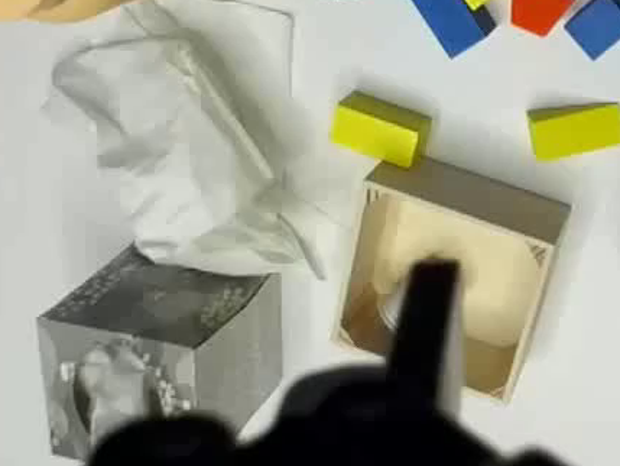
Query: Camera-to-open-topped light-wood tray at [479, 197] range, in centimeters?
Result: 69.9 centimetres.
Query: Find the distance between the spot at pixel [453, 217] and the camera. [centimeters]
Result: 73.9 centimetres.
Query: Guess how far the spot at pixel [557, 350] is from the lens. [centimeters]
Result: 75.6 centimetres.
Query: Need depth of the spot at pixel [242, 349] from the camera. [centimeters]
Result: 76.0 centimetres.
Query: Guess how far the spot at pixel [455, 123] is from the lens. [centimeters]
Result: 71.4 centimetres.
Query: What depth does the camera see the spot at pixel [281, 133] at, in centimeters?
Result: 76.3 centimetres.
